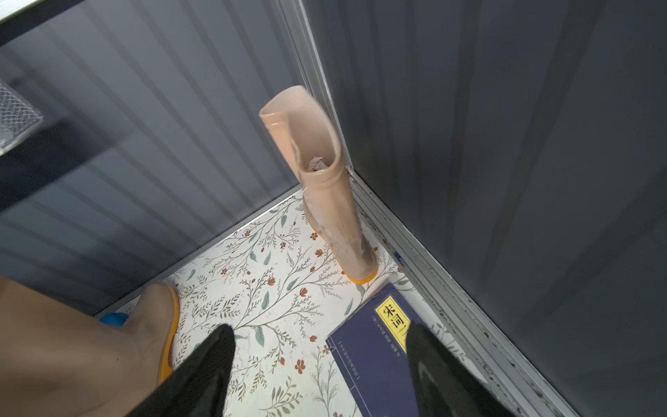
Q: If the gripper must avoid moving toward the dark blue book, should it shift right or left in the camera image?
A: left
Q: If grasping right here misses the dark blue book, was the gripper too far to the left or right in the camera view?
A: left
